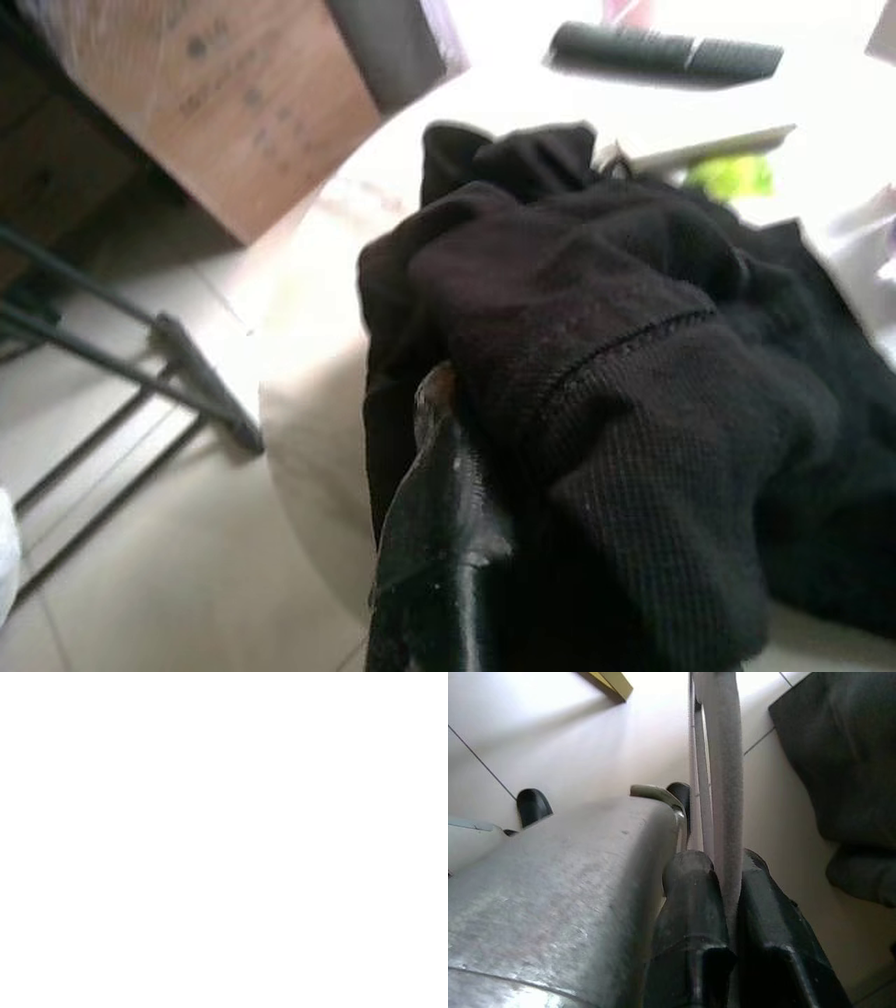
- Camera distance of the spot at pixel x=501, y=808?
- 0.624 metres
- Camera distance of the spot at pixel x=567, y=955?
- 0.073 metres
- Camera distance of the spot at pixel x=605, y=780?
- 0.597 metres
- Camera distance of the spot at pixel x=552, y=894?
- 0.089 metres
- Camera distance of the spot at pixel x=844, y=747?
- 0.454 metres
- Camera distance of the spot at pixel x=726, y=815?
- 0.059 metres
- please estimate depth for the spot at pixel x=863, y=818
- 0.477 metres
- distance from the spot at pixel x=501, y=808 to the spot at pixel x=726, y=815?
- 0.686 metres
